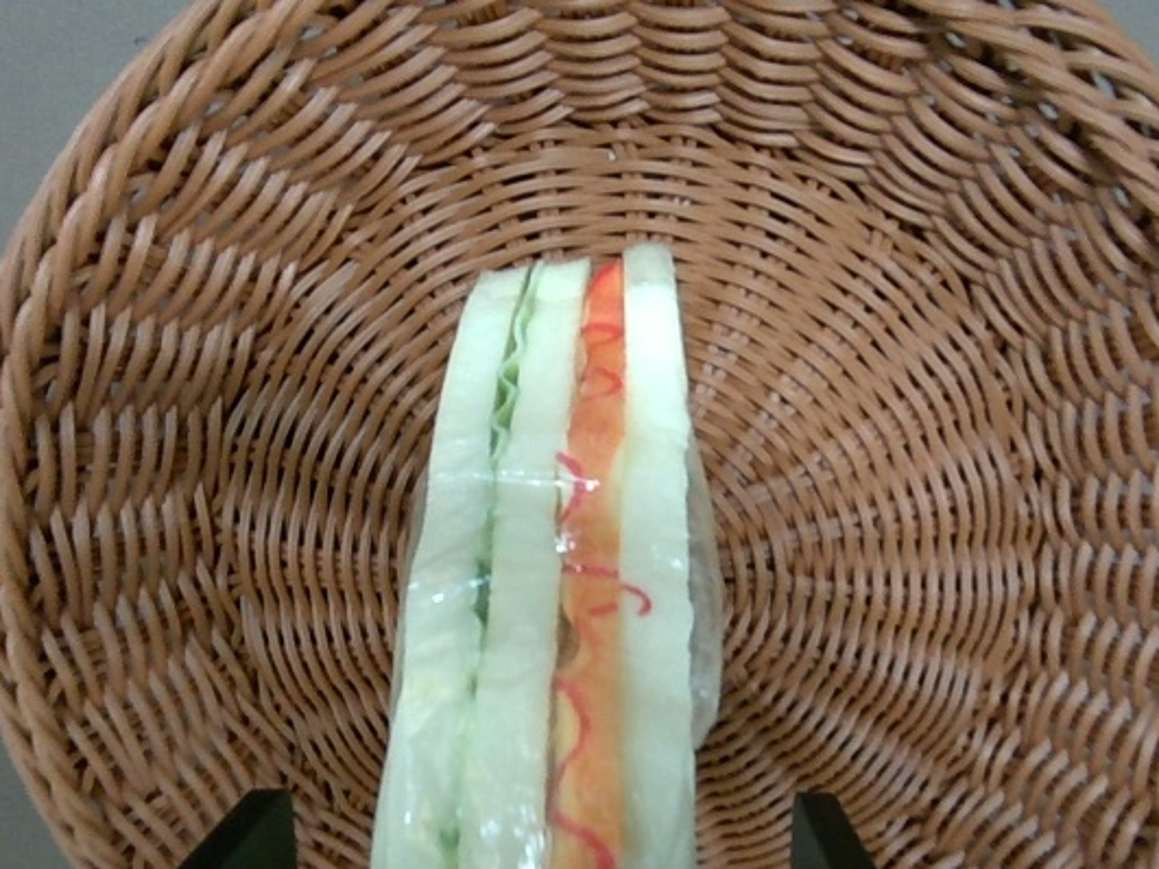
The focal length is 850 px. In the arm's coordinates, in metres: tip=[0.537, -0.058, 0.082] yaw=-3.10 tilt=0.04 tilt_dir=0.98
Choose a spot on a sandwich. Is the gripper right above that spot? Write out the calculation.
Sandwich: at (551, 656)
Going straight down, the gripper lands at: (550, 806)
Offset right in the image ≈ 0.003 m
Offset up in the image ≈ 0.038 m
Image right, in the arm's axes = (cos(yaw), sin(yaw)) = (cos(-3.10), sin(-3.10)) = (-0.999, -0.042)
Image up, in the arm's axes = (-sin(yaw), cos(yaw)) = (0.042, -0.999)
Move = offset right · image right + offset up · image up = 0.003 · (-0.999, -0.042) + 0.038 · (0.042, -0.999) = (-0.001, -0.038) m
Goal = tip + move = (0.537, -0.058) + (-0.001, -0.038) = (0.536, -0.096) m
Distance to move = √((-0.001)² + (-0.038)²) = 0.038 m
Lined up (within 0.02 m)? 0.038 ≥ 0.02, so no
